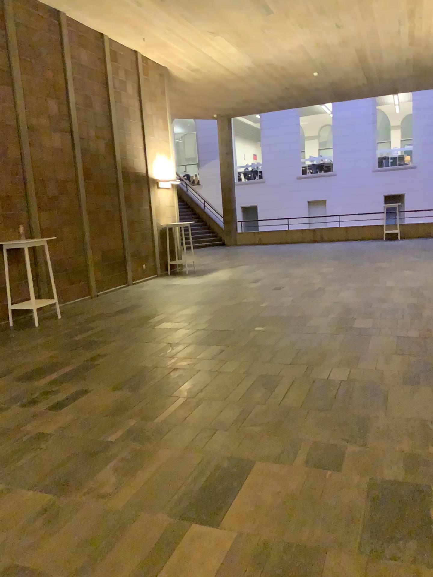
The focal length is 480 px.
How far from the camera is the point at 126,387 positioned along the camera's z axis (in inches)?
156

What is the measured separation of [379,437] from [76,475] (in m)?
1.76

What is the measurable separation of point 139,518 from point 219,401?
1375mm

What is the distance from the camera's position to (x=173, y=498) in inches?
94.3

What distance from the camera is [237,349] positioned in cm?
479

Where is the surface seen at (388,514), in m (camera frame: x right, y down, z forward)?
(0.78, 1.05, 2.18)

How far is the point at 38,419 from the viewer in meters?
3.44

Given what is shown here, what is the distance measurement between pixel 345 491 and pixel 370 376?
5.29 feet

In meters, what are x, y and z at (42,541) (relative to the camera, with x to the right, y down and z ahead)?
(-0.77, 1.16, 2.14)

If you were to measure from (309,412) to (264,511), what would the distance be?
112 centimetres

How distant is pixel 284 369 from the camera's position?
4137 mm

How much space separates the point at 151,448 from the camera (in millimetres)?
2914

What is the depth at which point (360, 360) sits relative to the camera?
13.8 feet

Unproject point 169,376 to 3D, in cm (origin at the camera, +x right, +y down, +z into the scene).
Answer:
(-40, 82, 416)

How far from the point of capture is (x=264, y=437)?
9.72ft

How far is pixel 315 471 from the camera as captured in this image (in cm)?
255
